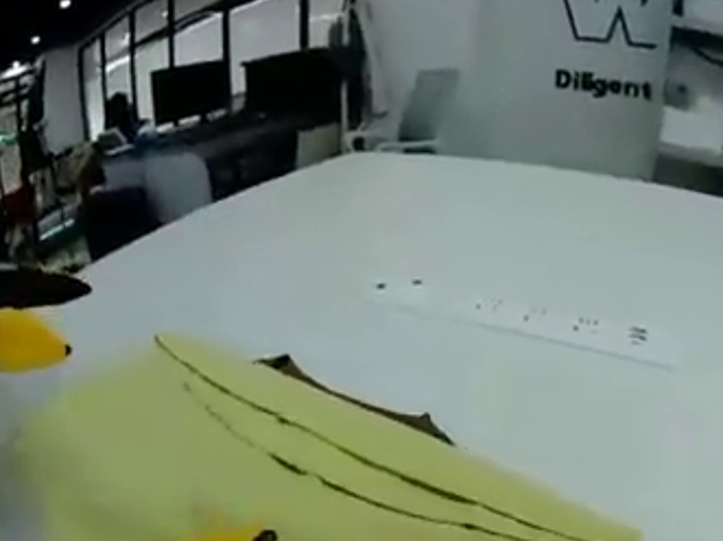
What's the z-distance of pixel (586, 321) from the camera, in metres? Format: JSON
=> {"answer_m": 0.332}
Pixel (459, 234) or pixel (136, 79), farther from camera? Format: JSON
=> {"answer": "pixel (136, 79)"}
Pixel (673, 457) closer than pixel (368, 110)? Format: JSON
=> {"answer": true}
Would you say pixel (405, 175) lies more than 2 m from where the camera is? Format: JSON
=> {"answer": false}
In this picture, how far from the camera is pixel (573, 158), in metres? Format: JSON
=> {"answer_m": 2.289}
